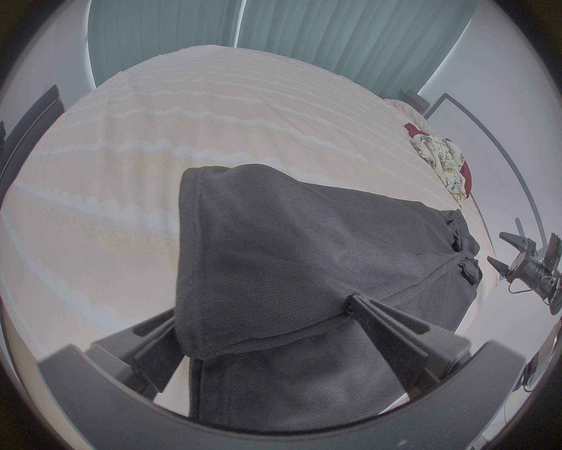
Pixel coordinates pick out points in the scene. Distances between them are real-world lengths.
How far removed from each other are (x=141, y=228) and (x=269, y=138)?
15.7 cm

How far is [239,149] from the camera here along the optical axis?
0.143 m

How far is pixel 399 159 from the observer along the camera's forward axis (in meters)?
0.270

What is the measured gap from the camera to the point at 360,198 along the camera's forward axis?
15.2cm

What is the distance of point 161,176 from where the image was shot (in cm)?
10.6

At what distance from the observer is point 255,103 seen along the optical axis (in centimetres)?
20.1

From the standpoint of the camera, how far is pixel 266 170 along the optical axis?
0.123m

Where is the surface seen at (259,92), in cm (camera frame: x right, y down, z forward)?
(-3.8, -25.0, 22.9)

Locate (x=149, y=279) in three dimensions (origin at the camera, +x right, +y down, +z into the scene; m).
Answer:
(-0.080, 0.034, 0.072)

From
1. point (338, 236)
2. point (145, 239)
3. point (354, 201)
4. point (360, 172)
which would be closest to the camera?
point (145, 239)

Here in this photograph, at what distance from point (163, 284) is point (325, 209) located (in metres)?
0.132

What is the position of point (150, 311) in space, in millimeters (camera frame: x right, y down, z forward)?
(-76, 51, 64)

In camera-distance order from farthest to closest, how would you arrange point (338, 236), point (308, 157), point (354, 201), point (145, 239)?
1. point (308, 157)
2. point (354, 201)
3. point (338, 236)
4. point (145, 239)

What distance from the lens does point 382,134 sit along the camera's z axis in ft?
1.026

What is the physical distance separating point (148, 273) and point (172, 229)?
0.033 meters

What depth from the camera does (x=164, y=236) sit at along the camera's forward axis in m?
0.087

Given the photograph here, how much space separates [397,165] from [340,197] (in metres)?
0.229

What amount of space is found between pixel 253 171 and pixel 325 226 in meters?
0.074

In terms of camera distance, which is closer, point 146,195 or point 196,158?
point 146,195

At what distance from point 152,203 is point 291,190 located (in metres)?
0.111

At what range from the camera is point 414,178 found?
25.4 centimetres

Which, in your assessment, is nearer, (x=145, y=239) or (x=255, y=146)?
(x=145, y=239)

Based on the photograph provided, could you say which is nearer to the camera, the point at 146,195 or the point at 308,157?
the point at 146,195
